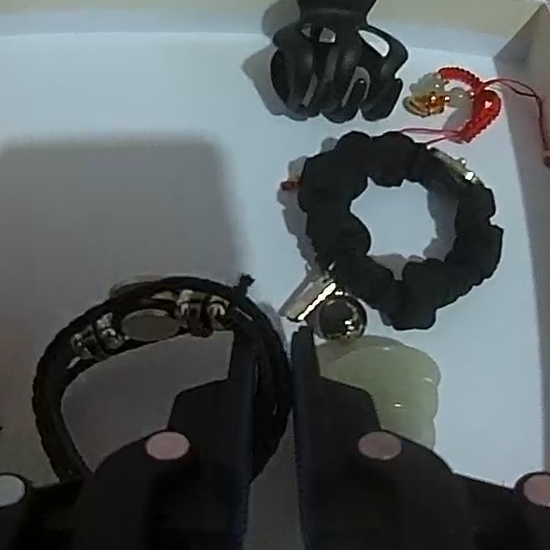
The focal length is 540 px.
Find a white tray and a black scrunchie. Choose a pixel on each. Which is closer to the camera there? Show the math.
White tray: pixel (135, 148), depth ≈ 19.4 cm
Black scrunchie: pixel (337, 175), depth ≈ 16.2 cm
Compare the depths: 16.2 < 19.4
Closer: black scrunchie
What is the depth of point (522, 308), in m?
0.15
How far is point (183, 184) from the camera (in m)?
0.18
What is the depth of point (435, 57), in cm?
21.5
